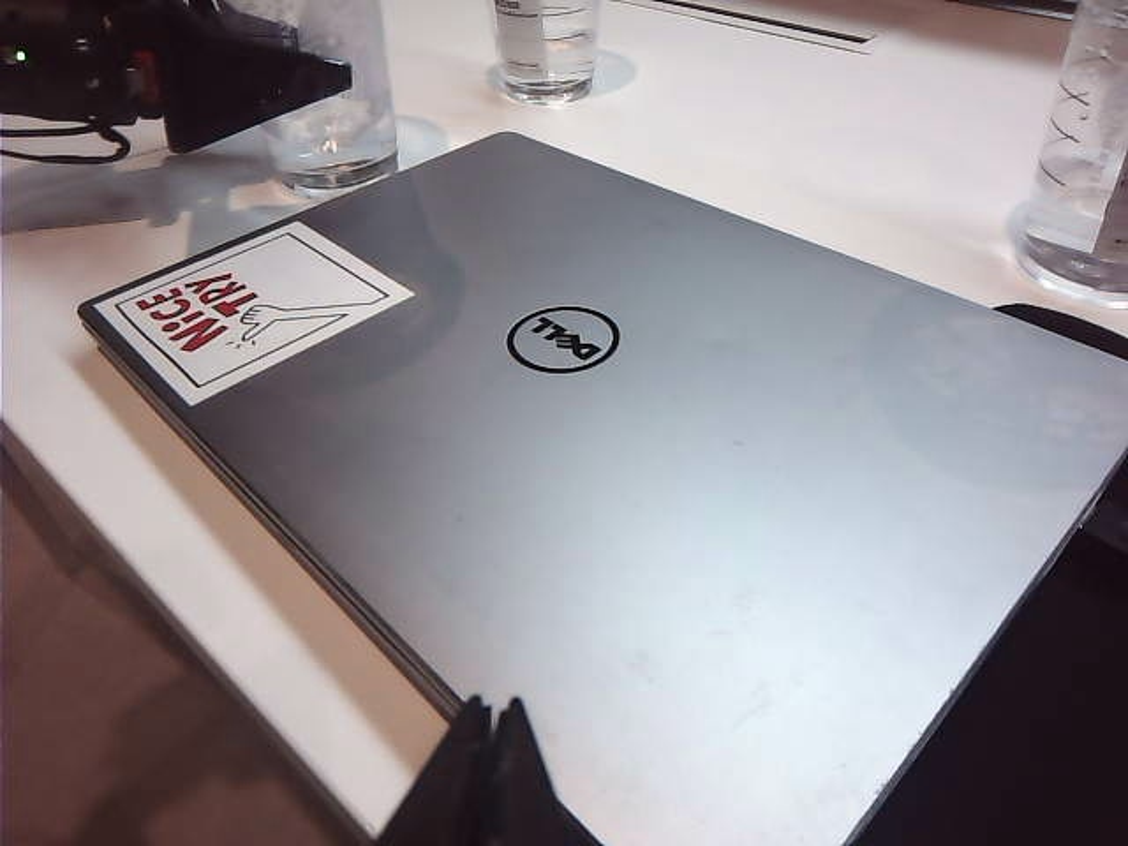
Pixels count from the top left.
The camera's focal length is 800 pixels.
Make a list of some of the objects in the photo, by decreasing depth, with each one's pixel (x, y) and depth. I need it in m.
- clear drinking glass: [547, 48]; 0.477 m
- clear drinking glass: [348, 138]; 0.407 m
- clear plastic water bottle: [1072, 237]; 0.314 m
- silver Dell laptop: [735, 510]; 0.220 m

